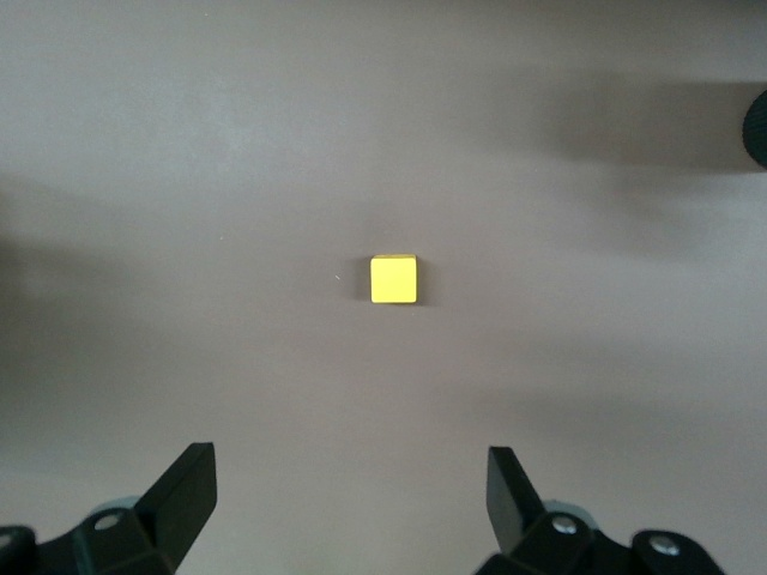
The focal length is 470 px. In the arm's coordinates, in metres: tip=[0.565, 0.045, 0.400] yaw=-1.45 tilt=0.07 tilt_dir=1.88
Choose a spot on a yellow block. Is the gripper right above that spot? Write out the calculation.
Yellow block: at (393, 278)
Spot straight below the gripper: (395, 301)
Offset right in the picture ~ -0.003 m
Offset up in the picture ~ 0.027 m
Picture right, in the arm's axes = (cos(yaw), sin(yaw)) = (cos(-1.45), sin(-1.45)) = (0.121, -0.993)
Picture up, in the arm's axes = (-sin(yaw), cos(yaw)) = (0.993, 0.121)
Move = offset right * picture right + offset up * picture up = -0.003 * (0.121, -0.993) + 0.027 * (0.993, 0.121) = (0.026, 0.006) m
Goal = tip + move = (0.565, 0.045) + (0.026, 0.006) = (0.591, 0.051) m
Distance to move = sqrt(0.026**2 + 0.006**2) = 0.027 m
Lined up (within 0.02 m)? 0.027 >= 0.02, so no
